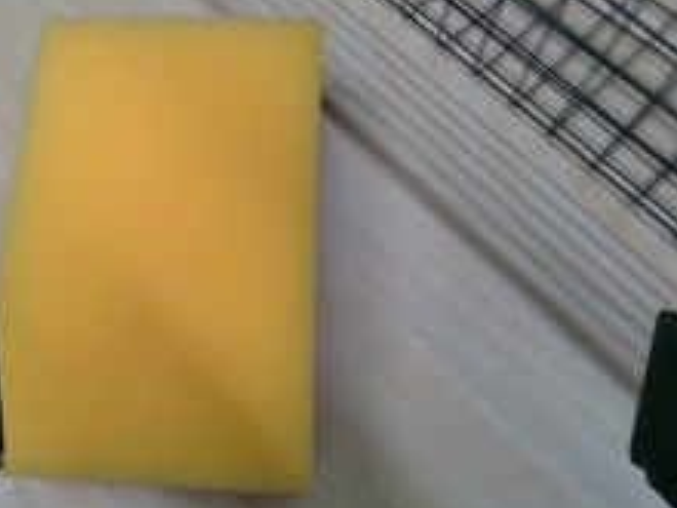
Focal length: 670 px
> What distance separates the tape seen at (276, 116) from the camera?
I can't see the tape here.
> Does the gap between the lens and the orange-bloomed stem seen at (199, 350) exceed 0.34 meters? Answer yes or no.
The camera can't see the orange-bloomed stem from here.
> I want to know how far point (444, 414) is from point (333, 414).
roughly 0.026 meters
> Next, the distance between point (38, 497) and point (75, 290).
roughly 0.054 meters
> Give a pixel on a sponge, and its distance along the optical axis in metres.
(167, 244), 0.141 meters
